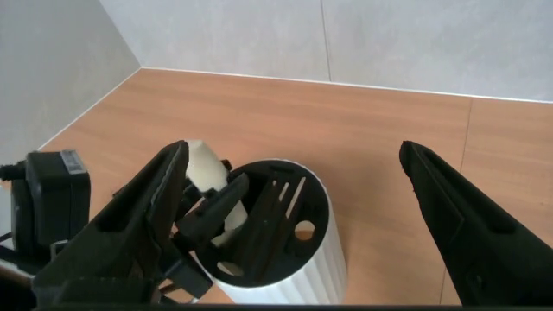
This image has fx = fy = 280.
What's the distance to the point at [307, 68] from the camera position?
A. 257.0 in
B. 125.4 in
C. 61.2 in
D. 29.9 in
D. 29.9 in
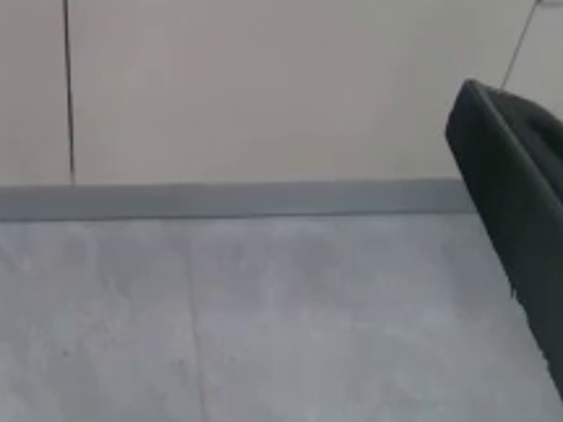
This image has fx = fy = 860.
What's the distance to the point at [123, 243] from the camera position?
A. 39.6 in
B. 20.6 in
A. 39.6 in
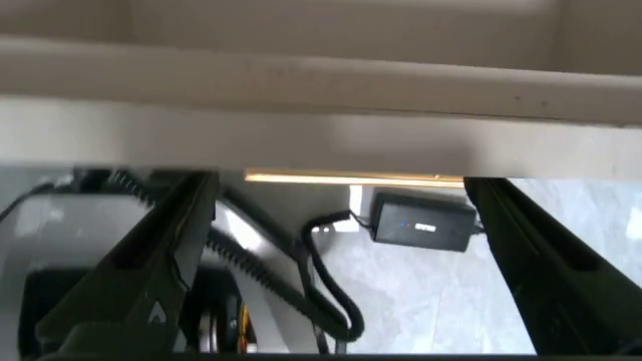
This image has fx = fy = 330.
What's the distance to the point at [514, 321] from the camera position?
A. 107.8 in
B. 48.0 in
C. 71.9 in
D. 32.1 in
D. 32.1 in
